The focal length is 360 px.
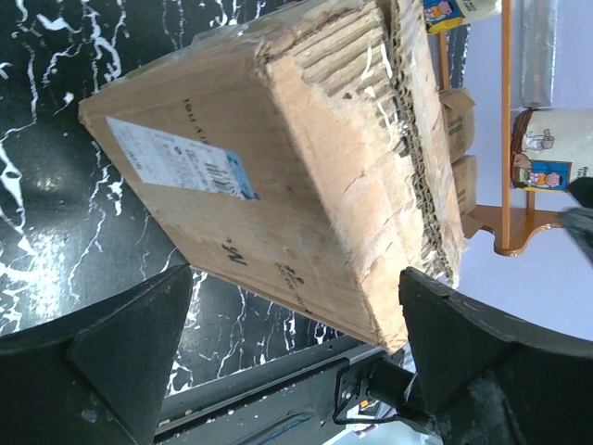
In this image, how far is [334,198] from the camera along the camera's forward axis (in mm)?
143

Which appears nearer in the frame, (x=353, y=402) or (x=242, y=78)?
(x=242, y=78)

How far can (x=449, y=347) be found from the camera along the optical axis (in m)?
0.099

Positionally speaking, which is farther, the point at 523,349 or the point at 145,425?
the point at 145,425

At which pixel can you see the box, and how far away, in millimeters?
[279,158], 138 millimeters

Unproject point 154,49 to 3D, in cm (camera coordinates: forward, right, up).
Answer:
(29.4, -11.8, 14.5)

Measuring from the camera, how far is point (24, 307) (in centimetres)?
25.3

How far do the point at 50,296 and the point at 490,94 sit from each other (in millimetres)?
783

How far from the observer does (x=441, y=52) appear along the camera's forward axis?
0.607 meters

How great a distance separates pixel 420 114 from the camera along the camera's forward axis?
16.4 centimetres

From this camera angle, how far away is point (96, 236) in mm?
281

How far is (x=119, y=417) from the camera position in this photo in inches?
3.54

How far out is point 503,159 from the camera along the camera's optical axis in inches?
19.41

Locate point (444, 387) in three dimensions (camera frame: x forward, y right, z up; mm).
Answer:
(102, 42, -46)

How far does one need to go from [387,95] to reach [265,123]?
5.6cm

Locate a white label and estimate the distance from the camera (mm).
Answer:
(181, 158), 194 mm

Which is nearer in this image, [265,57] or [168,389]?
[265,57]

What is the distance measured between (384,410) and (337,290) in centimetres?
56.3
